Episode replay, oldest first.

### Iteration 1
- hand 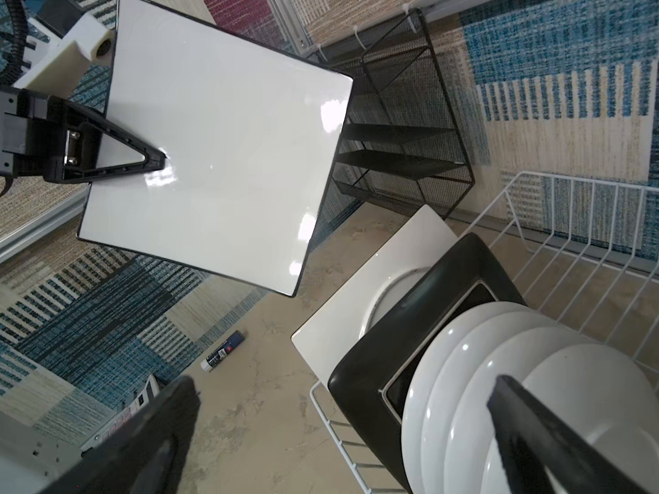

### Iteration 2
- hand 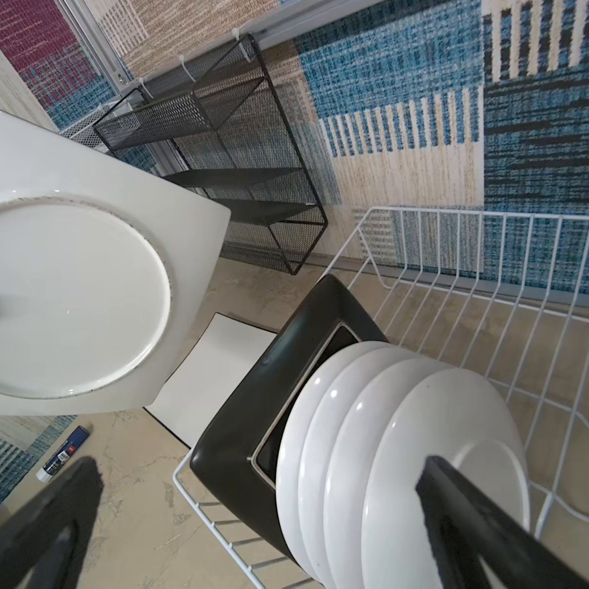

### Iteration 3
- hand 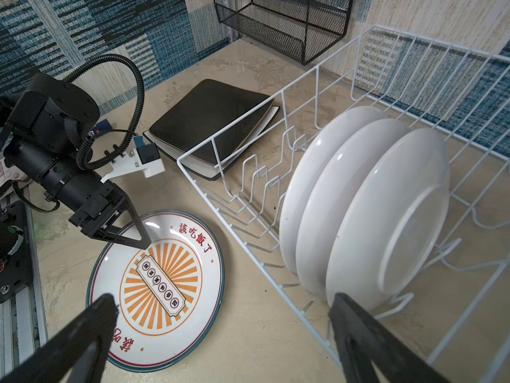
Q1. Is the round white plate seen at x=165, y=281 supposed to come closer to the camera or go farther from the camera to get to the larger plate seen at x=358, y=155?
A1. closer

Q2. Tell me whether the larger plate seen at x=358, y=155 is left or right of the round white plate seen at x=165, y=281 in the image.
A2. right

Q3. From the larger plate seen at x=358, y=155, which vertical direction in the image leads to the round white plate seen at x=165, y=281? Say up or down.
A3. down

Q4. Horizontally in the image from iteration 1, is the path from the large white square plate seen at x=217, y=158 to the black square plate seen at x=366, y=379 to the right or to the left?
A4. right

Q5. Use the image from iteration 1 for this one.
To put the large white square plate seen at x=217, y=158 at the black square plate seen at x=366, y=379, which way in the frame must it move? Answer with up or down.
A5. down

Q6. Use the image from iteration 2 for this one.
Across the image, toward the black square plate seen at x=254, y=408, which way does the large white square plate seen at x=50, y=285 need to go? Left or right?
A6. right

